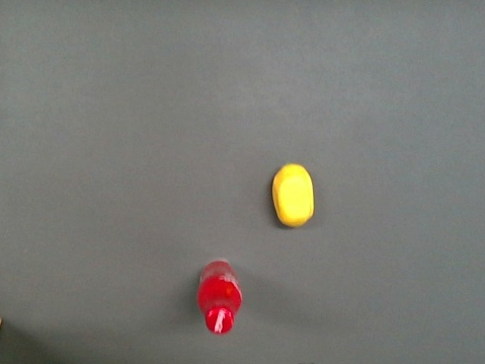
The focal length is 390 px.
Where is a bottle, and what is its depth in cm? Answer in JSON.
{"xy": [219, 292], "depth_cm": 41.8}
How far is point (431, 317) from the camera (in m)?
0.565
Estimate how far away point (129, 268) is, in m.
0.561
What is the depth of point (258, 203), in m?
0.546
